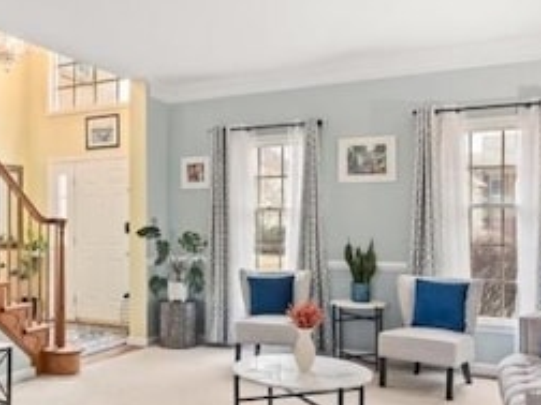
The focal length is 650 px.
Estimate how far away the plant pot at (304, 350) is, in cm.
354.3
